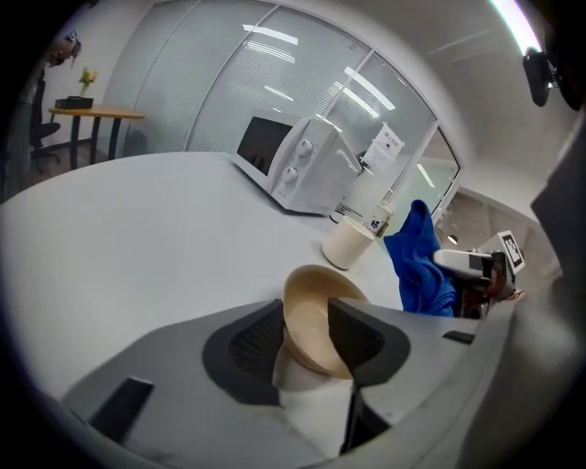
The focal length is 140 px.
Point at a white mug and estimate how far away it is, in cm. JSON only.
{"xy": [344, 246], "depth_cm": 26.1}
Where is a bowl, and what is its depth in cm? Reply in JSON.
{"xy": [314, 293], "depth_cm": 16.7}
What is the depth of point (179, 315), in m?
0.087
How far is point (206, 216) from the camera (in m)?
0.211
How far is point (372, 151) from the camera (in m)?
1.114
